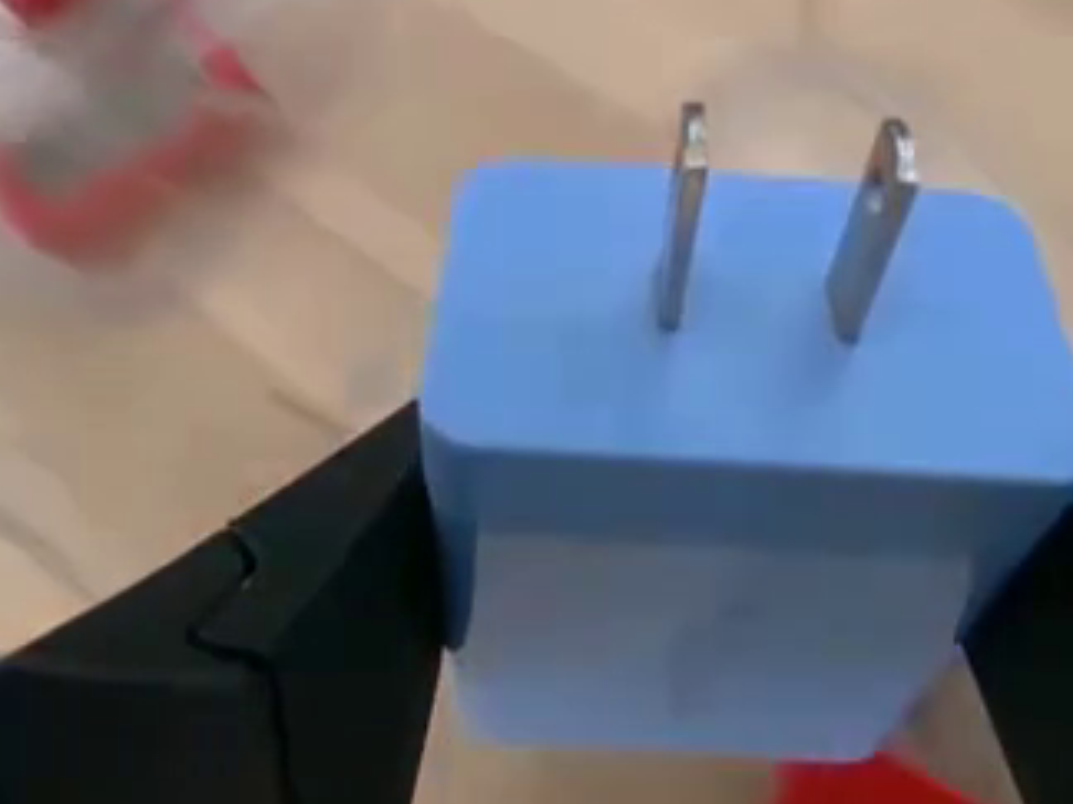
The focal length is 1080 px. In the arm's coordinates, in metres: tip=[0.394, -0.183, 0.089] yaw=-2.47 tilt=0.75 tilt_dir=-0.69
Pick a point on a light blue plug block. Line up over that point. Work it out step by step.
Light blue plug block: at (760, 461)
Spot straight below the gripper: (708, 436)
Error right in the picture ≈ 0.006 m
Error up in the picture ≈ -0.009 m
Picture right, in the arm's axes = (cos(yaw), sin(yaw)) = (cos(-2.47), sin(-2.47)) = (-0.783, -0.622)
Picture up, in the arm's axes = (-sin(yaw), cos(yaw)) = (0.622, -0.783)
Move = error right × picture right + error up × picture up = 0.006 × (-0.783, -0.622) + (-0.009) × (0.622, -0.783) = (-0.010, 0.003) m
Goal = tip + move = (0.394, -0.183) + (-0.010, 0.003) = (0.384, -0.180) m
Distance to move = √((-0.010)² + 0.003²) = 0.010 m
Already lined up (within 0.02 m)? 0.010 < 0.02, so yes
